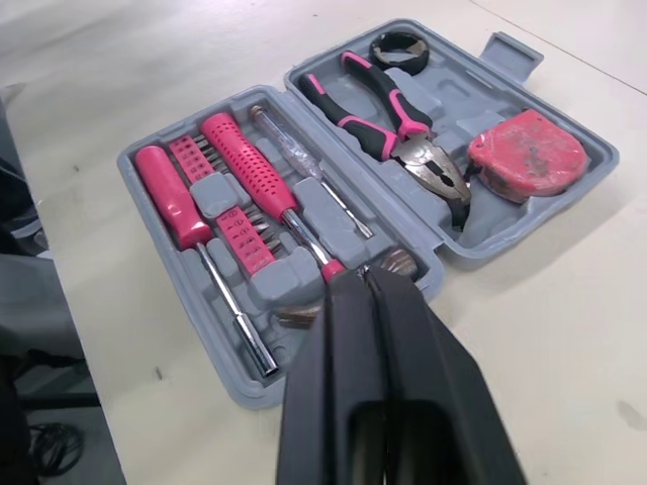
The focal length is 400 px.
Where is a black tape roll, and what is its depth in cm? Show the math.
Location: (387, 42)
Edges: (370, 46), (427, 56)
Size in pixels = √((427 - 370)² + (56 - 46)²) = 58 px
True size ≈ 4.5 cm
Distance from the camera = focal length × true size / size in pixels = 400 × 4.5 / 58 = 31.0 cm
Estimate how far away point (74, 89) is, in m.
0.348
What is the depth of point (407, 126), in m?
0.253
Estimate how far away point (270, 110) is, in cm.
29.0
